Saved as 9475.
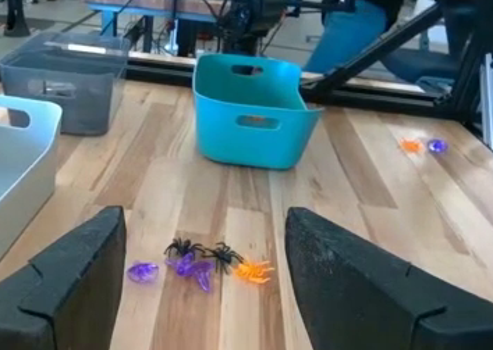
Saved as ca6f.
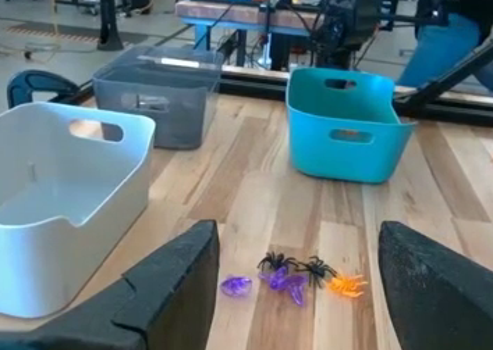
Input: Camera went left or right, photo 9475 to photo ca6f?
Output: Left.
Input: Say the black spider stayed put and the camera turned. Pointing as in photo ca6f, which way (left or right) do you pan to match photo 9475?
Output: Right.
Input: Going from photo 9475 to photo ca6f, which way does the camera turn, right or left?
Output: Left.
